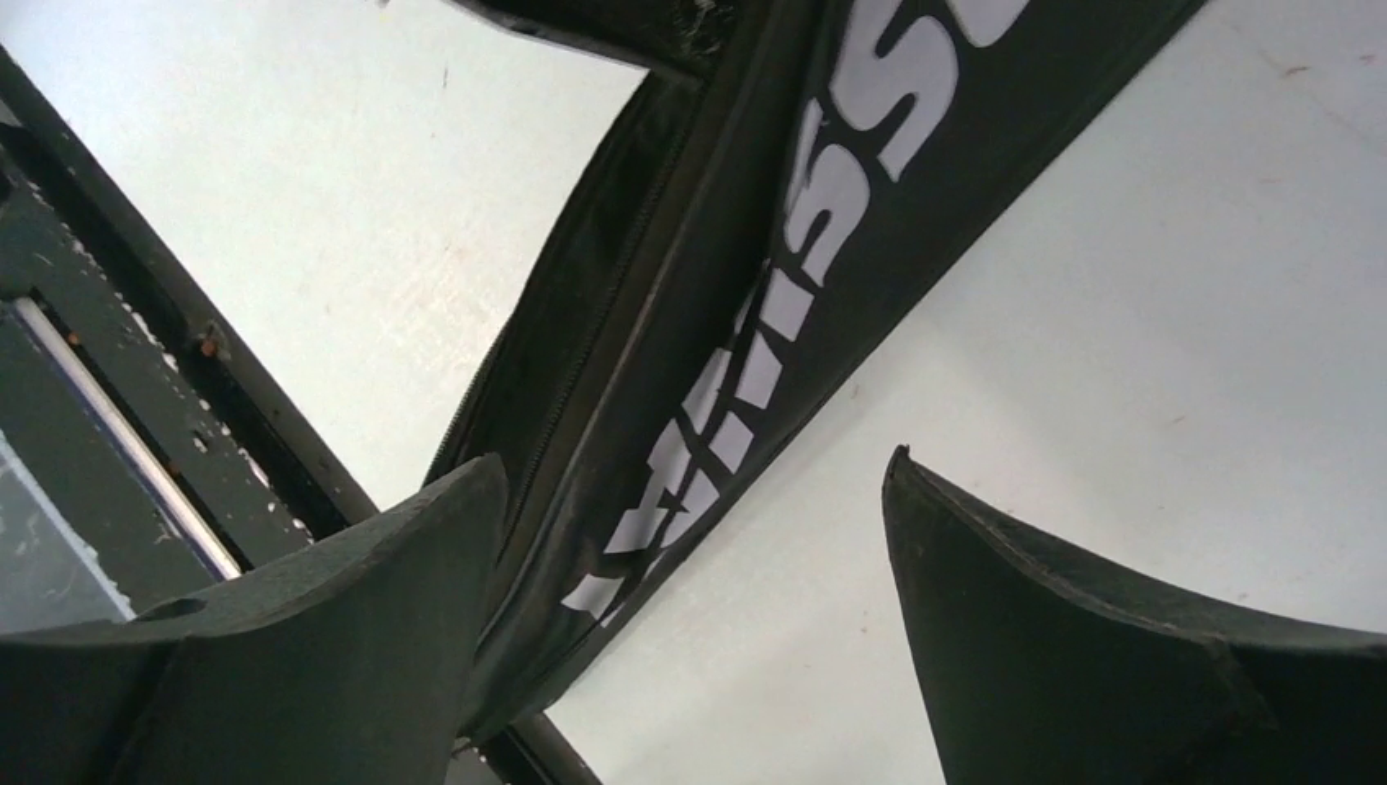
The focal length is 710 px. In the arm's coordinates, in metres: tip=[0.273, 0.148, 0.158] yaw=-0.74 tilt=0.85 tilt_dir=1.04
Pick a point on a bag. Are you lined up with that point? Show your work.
Bag: at (753, 146)
Where the gripper would land if it went straight down: (768, 417)
Gap right in the image ≈ 0.007 m, after correcting for the viewing angle (in raw pixels, the point is left of the landing spot)
Gap up in the image ≈ 0.078 m
Image right, in the arm's axes = (cos(yaw), sin(yaw)) = (cos(-0.74), sin(-0.74)) = (0.738, -0.674)
Image up, in the arm's axes = (-sin(yaw), cos(yaw)) = (0.674, 0.738)
Move = gap right × image right + gap up × image up = 0.007 × (0.738, -0.674) + 0.078 × (0.674, 0.738) = (0.058, 0.053) m
Target = tip + move = (0.273, 0.148) + (0.058, 0.053) = (0.331, 0.201) m
Length of the move = √(0.058² + 0.053²) = 0.079 m
Lined up (within 0.02 m)? 0.079 ≥ 0.02, so no
